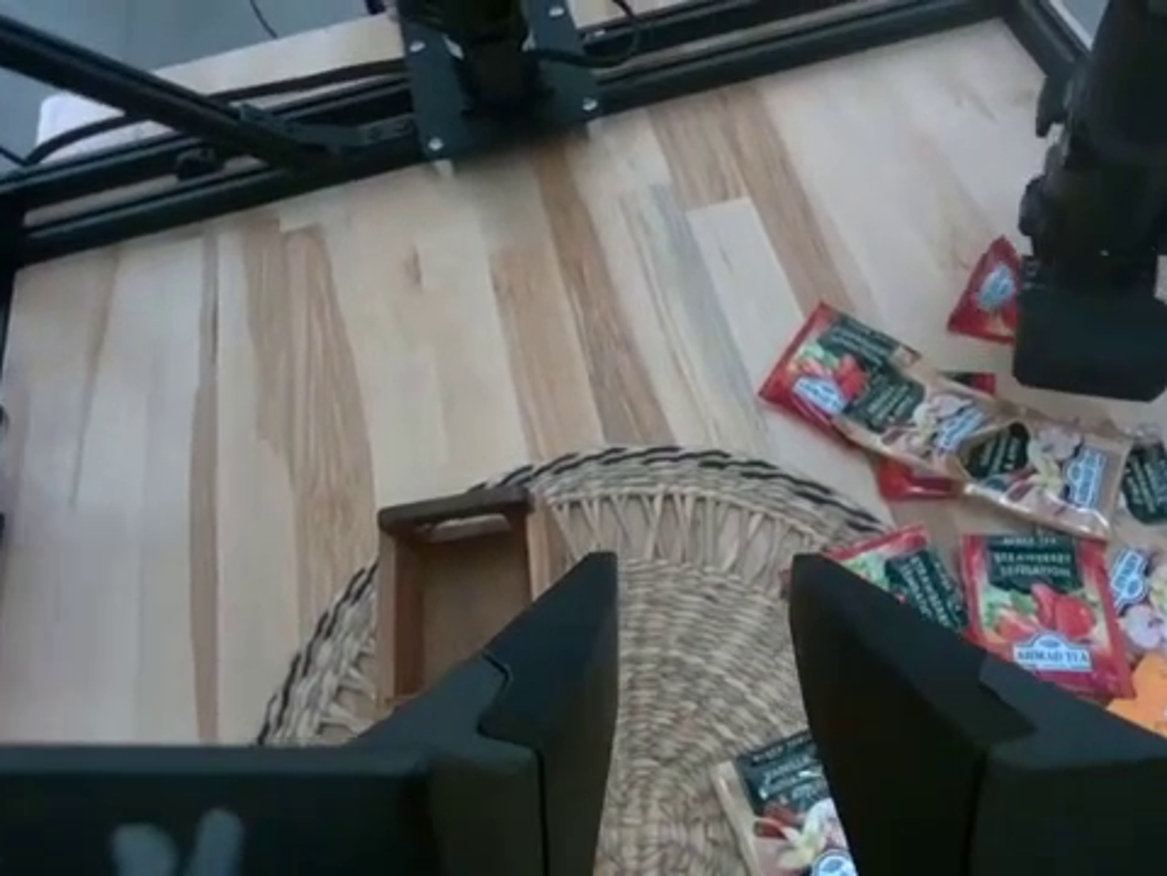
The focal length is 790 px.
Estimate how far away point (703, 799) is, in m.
0.347
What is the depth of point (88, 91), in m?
0.454
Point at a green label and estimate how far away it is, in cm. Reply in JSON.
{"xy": [1153, 495], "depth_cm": 39.2}
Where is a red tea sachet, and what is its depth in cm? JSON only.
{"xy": [1034, 575], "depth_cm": 37.6}
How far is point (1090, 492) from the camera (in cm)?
39.0
